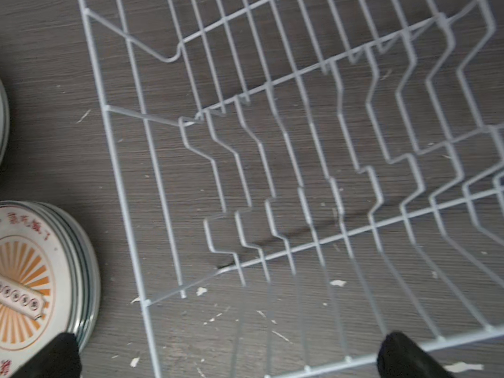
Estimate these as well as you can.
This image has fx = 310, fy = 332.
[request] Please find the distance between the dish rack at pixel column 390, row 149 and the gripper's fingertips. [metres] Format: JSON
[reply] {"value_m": 0.254}
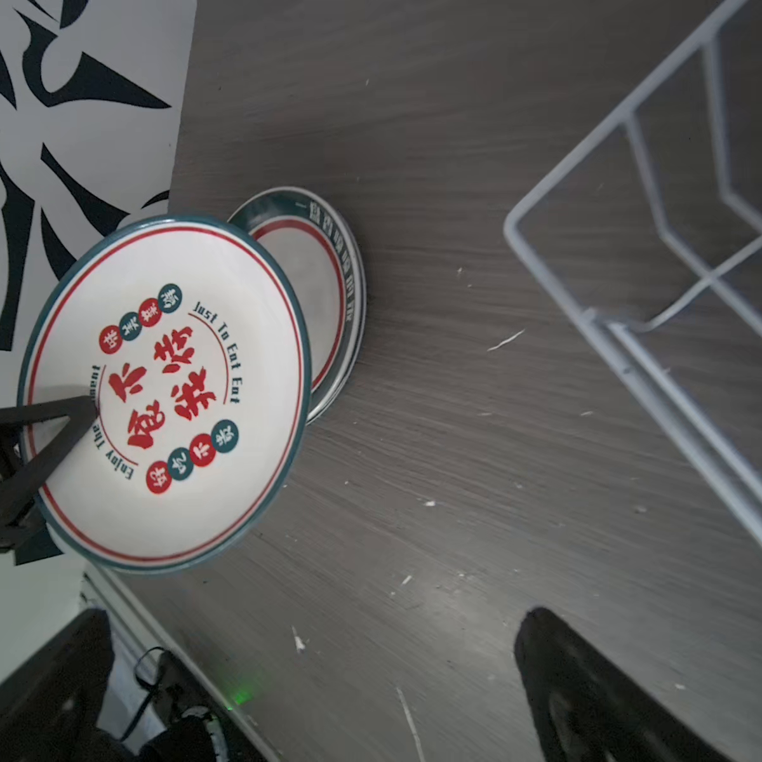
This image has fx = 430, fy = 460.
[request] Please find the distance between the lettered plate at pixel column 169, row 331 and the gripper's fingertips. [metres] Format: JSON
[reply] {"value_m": 0.219}
